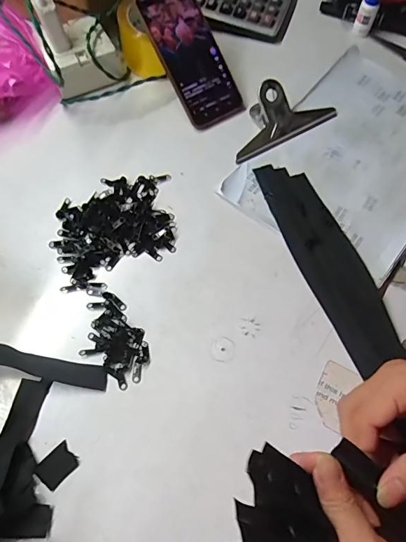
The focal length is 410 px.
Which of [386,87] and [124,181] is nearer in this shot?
[124,181]

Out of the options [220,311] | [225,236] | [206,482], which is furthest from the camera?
[225,236]

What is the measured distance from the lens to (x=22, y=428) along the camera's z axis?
367 mm

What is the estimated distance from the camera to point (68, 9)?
556 millimetres

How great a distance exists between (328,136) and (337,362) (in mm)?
281

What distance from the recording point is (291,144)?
50.2 centimetres

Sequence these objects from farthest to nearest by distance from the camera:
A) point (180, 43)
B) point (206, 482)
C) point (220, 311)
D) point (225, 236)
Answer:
point (180, 43) → point (225, 236) → point (220, 311) → point (206, 482)

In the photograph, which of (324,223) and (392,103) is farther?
(392,103)

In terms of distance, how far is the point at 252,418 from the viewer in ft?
1.211

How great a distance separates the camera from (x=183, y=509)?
33.7 centimetres

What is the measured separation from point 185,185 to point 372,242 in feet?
0.738

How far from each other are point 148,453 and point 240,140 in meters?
0.381

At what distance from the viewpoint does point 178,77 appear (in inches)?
20.38

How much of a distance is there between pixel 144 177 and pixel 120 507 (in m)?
0.349

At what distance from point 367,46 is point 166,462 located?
606 mm

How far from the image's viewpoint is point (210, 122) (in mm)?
528

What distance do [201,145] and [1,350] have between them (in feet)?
1.079

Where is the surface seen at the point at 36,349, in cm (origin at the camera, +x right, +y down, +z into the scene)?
(-16.6, 7.8, 40.4)

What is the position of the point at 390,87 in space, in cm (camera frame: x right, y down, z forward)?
(25.1, -24.5, 55.5)

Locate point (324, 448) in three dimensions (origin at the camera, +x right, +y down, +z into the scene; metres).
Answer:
(0.110, 0.160, 0.355)

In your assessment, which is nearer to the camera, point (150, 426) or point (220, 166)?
point (150, 426)

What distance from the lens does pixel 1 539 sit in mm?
327

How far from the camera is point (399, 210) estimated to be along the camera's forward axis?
1.537 feet
